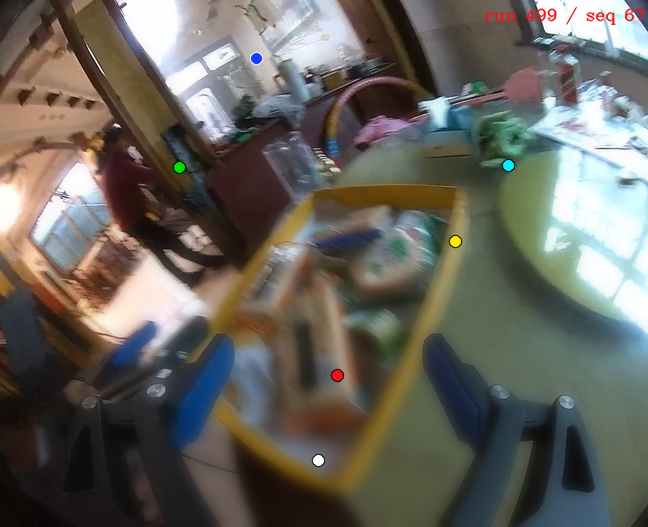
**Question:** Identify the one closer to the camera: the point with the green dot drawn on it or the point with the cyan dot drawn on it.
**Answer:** The point with the cyan dot drawn on it

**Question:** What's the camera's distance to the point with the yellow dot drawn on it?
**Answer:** 216 millimeters

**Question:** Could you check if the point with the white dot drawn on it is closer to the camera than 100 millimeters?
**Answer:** No

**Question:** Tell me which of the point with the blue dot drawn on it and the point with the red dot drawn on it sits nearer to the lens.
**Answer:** The point with the red dot drawn on it

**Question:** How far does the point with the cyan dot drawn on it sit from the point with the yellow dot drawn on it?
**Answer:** 232 millimeters

